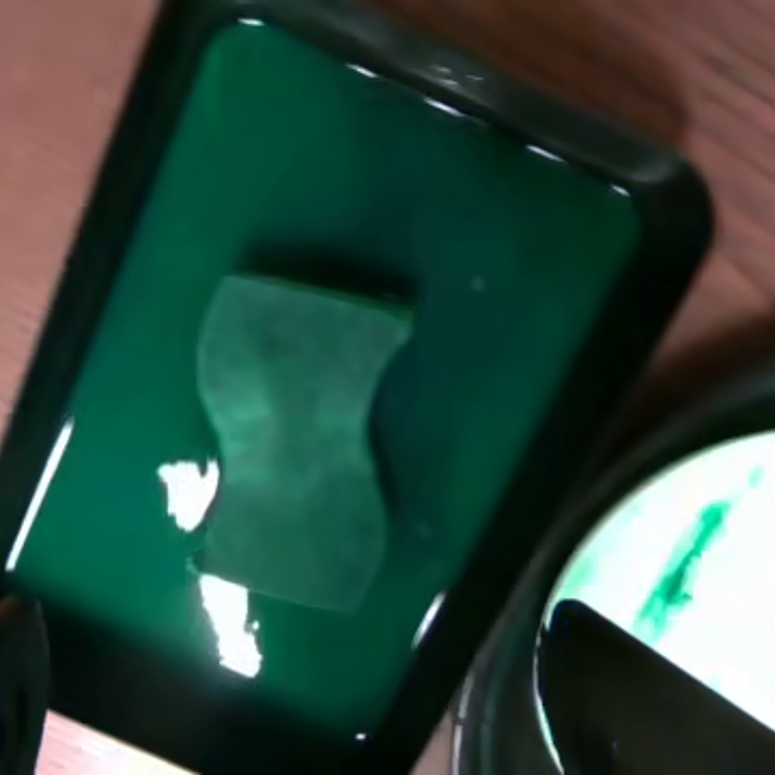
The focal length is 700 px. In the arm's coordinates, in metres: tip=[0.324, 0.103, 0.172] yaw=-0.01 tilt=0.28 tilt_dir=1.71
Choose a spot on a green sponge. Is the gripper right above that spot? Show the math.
Green sponge: at (300, 343)
Going straight down, the gripper lands at: (309, 406)
Offset right in the image ≈ -0.003 m
Offset up in the image ≈ 0.022 m
Image right, in the arm's axes = (cos(yaw), sin(yaw)) = (cos(-0.01), sin(-0.01)) = (1.000, -0.010)
Image up, in the arm's axes = (-sin(yaw), cos(yaw)) = (0.010, 1.000)
Move = offset right × image right + offset up × image up = -0.003 × (1.000, -0.010) + 0.022 × (0.010, 1.000) = (-0.003, 0.022) m
Target = tip + move = (0.324, 0.103) + (-0.003, 0.022) = (0.321, 0.125) m
Length of the move = √((-0.003)² + 0.022²) = 0.022 m
Lined up (within 0.02 m)? 0.022 ≥ 0.02, so no
